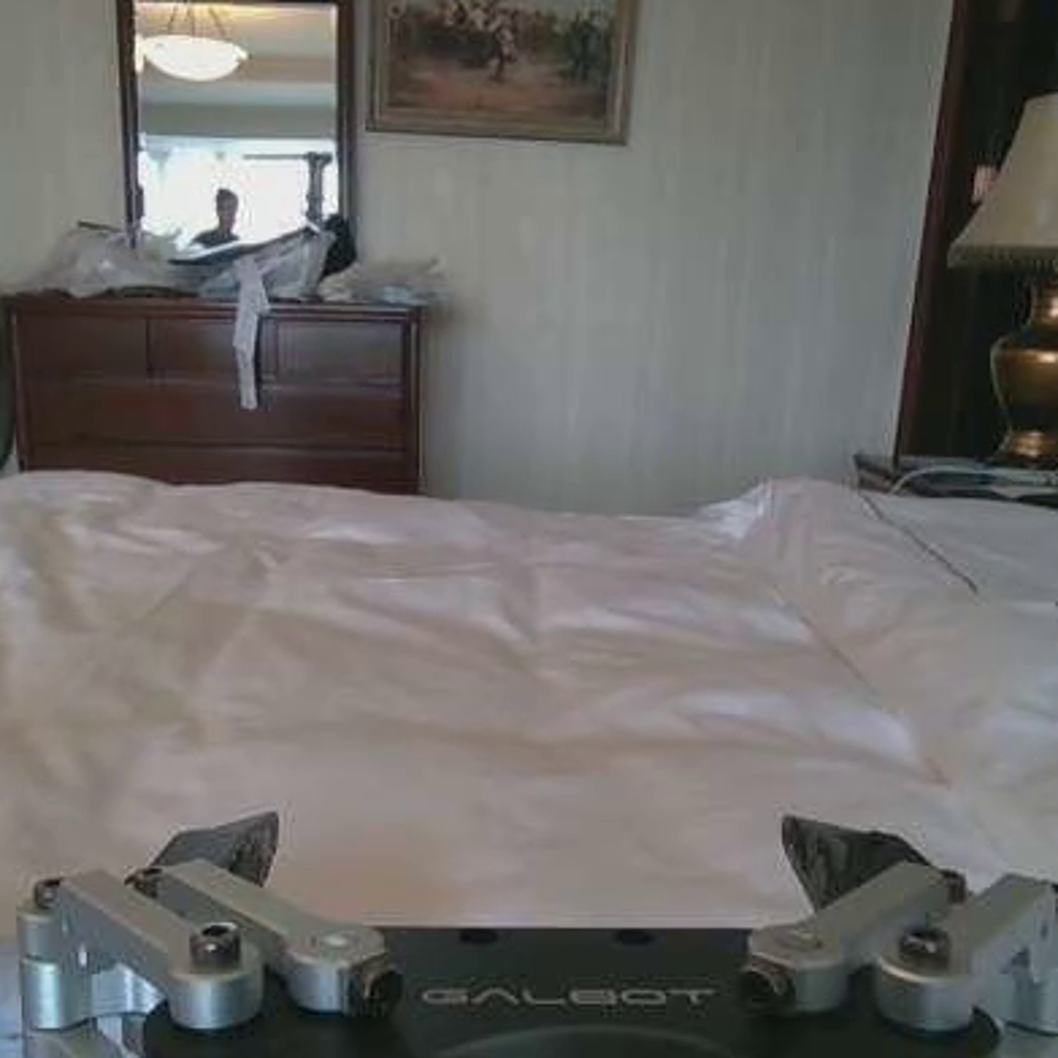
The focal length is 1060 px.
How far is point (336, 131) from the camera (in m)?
3.246
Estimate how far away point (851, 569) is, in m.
1.086
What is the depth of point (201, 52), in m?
3.179
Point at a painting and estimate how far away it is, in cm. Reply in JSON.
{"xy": [501, 41], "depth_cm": 321.4}
